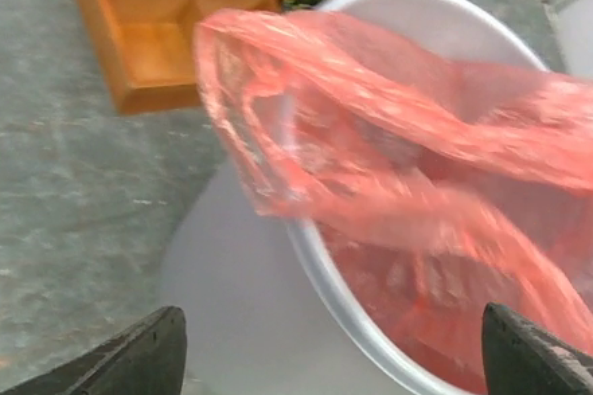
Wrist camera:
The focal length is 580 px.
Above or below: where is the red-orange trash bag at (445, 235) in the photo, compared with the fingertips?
Above.
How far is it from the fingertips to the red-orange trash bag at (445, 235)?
10.4 centimetres.
